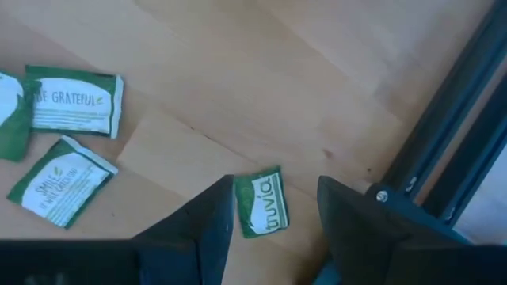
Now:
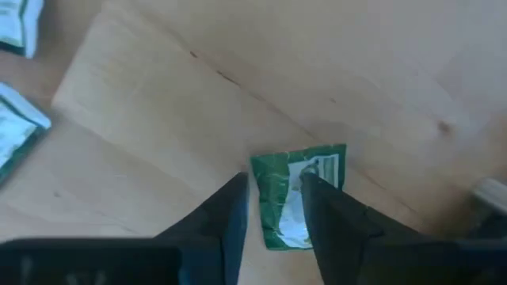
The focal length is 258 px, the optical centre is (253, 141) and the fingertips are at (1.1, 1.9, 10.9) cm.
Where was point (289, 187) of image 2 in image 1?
[255, 195]
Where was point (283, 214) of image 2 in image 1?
[252, 212]
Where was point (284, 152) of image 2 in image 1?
[249, 174]
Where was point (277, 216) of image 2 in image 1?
[249, 213]
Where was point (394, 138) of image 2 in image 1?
[303, 162]
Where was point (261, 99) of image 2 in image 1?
[229, 147]
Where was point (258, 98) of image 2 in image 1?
[227, 147]
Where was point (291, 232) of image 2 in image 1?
[257, 223]
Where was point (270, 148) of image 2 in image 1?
[239, 173]
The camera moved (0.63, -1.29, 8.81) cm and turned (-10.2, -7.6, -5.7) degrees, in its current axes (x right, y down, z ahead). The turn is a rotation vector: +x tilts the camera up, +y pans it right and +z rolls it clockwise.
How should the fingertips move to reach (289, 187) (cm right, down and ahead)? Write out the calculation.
Same point in image 1: (255, 195)
Lens distortion: small
Without the rotation = (255, 195) rotated by (10.2, 7.6, 5.7) degrees = (286, 150)
Disparity in y = 150 − 187 = -37 px
Pixels from centre = 150 − 141 = 9 px
Depth = (focal length × move down − pixels from centre × move ahead) ÷ disparity = (258 × (-1.29) − 9 × 8.81) ÷ (-37) = (-332.82 − 79.29) ÷ (-37) = -412.11 ÷ (-37) = 11.1 cm
Right of the camera = (x − centre x) × depth ÷ focal length = (289 − 253) × 11.1 ÷ 258 = 1.5 cm
Down from the camera = (y − centre y) × depth ÷ focal length = (187 − 141) × 11.1 ÷ 258 = 2.0 cm
Offset = (right, down, depth) − fingertips = (1.5, 2.0, 11.1) − (1.1, 1.9, 10.9) = (0.4, 0.1, 0.2) cm
Between the fingers? yes
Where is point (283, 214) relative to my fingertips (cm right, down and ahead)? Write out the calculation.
Same point in image 1: (252, 212)
Lens distortion: small
Without the rotation = (252, 212) rotated by (10.2, 7.6, 5.7) degrees = (281, 166)
Disparity in y = 166 − 214 = -48 px
Pixels from centre = 166 − 141 = 25 px
Depth = (focal length × move down − pixels from centre × move ahead) ÷ disparity = (258 × (-1.29) − 25 × 8.81) ÷ (-48) = (-332.82 − 220.25) ÷ (-48) = -553.07 ÷ (-48) = 11.5 cm
Right of the camera = (x − centre x) × depth ÷ focal length = (283 − 253) × 11.5 ÷ 258 = 1.3 cm
Down from the camera = (y − centre y) × depth ÷ focal length = (214 − 141) × 11.5 ÷ 258 = 3.3 cm
Offset = (right, down, depth) − fingertips = (1.3, 3.3, 11.5) − (1.1, 1.9, 10.9) = (0.2, 1.4, 0.6) cm
Between the fingers? maybe
